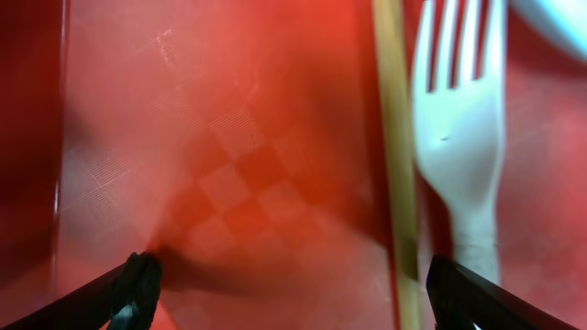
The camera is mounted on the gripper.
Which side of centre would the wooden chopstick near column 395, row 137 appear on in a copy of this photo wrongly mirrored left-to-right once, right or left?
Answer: left
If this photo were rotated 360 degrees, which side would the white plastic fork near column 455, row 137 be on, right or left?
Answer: right
